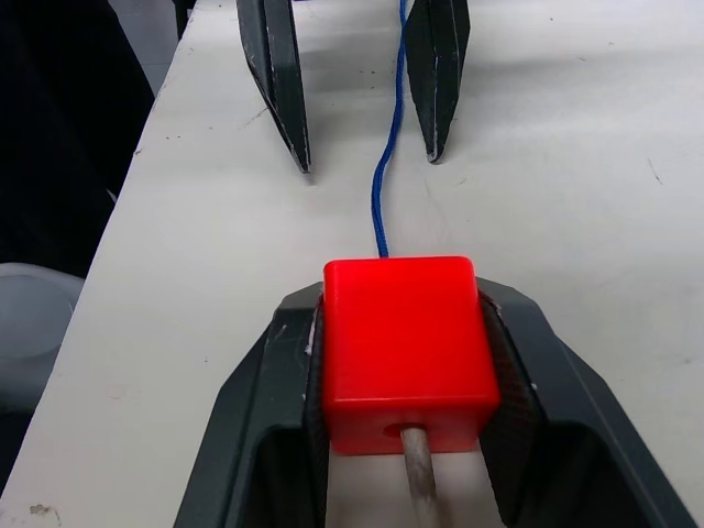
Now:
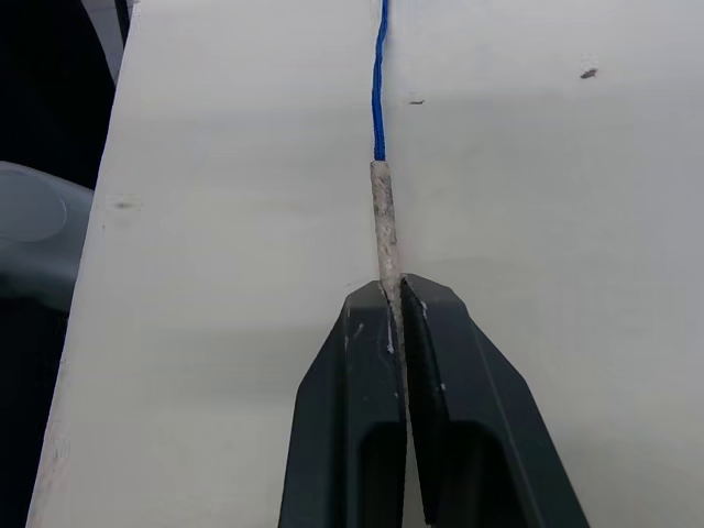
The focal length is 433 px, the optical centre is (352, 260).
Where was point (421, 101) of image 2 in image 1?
hidden
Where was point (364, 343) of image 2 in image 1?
on the gripper
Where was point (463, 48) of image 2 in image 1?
[535, 232]
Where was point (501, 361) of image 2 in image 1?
on the gripper
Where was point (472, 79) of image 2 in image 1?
[547, 283]
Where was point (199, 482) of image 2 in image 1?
out of view
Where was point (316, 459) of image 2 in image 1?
on the gripper
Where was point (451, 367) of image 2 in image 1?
on the gripper
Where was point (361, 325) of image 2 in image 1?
on the gripper
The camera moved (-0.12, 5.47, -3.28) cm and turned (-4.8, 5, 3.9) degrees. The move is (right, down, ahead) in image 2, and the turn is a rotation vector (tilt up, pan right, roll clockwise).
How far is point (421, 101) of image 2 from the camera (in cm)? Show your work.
Match in image 1: hidden, so can't triangulate
Estimated depth: about 13.9 cm
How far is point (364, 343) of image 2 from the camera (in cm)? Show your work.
Match in image 1: it moves with the camera, so can't triangulate
Estimated depth: about 6.8 cm
